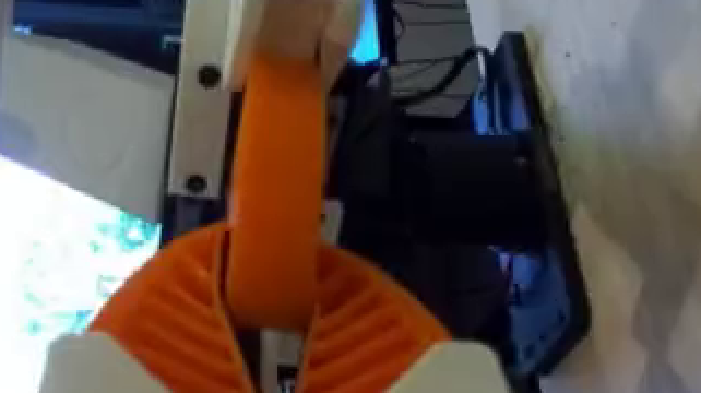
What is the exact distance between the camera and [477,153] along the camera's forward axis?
1.473 feet

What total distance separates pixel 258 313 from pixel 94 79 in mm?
201

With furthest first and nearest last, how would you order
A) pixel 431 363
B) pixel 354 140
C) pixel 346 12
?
pixel 354 140, pixel 346 12, pixel 431 363

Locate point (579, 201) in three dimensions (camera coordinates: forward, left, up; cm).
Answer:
(41.7, -11.3, -0.3)

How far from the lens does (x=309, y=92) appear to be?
158 mm

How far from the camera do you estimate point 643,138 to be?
14.21 inches

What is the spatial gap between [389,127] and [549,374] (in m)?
0.156

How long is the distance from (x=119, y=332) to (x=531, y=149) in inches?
13.75

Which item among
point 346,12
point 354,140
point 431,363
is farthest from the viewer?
point 354,140

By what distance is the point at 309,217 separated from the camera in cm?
14.6

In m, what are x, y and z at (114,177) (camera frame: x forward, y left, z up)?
(0.314, 0.095, 0.008)

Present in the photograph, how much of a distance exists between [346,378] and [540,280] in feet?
1.039

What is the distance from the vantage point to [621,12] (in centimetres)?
38.6

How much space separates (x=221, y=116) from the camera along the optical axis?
0.276 m

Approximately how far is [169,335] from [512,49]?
0.400 metres

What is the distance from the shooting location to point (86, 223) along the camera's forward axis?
2.920m

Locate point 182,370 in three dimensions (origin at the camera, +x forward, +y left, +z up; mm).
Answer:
(127, 27, -28)

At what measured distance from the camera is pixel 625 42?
15.04 inches

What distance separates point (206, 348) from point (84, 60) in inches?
8.45

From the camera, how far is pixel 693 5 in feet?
1.085

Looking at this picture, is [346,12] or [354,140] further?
[354,140]
